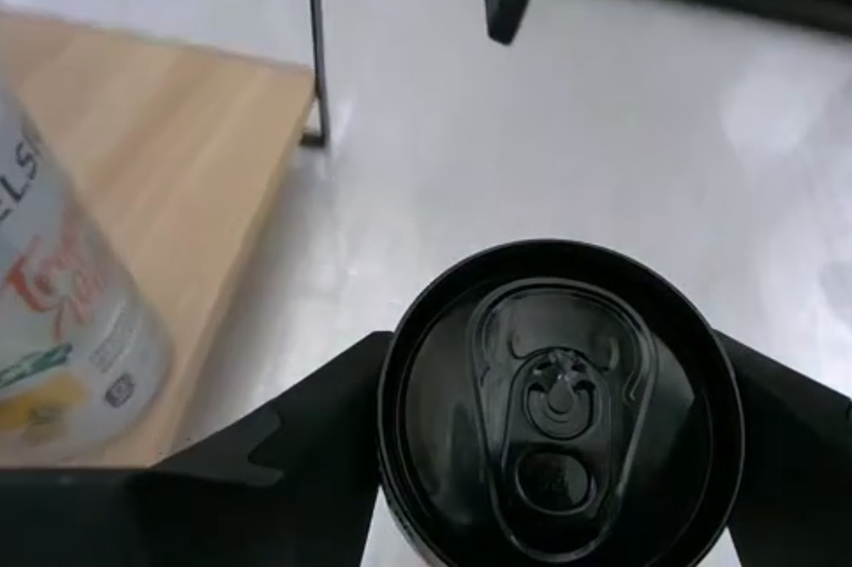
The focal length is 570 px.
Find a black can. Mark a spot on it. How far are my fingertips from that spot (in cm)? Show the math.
Where the fingertips would meet: pixel (529, 355), depth: about 11.0 cm
Black can: pixel (560, 405), depth: about 8.3 cm
Ahead = object depth - fingertip depth = 8.3 - 11.0 = -2.7 cm
Right of the fingertips: about 0.2 cm
Down from the fingertips: about 0.3 cm
Distance = sqrt(ahead^2 + right^2 + down^2) = sqrt((-2.7)^2 + 0.2^2 + 0.3^2) = 2.7 cm
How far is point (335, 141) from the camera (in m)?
0.319
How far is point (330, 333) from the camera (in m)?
0.254
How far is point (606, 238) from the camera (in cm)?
31.1
